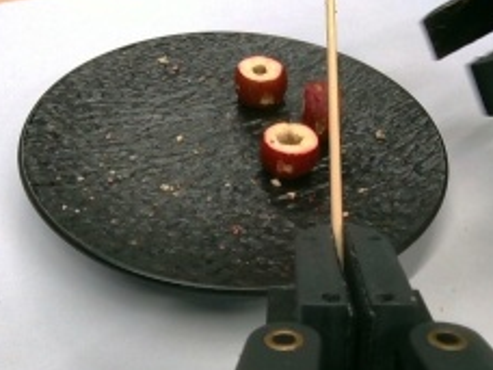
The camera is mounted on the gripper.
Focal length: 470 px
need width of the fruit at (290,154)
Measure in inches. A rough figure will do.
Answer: 1
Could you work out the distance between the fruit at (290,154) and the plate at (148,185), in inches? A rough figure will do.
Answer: 3
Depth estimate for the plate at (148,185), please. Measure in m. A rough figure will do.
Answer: 0.22
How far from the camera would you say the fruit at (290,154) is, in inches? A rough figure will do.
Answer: 9
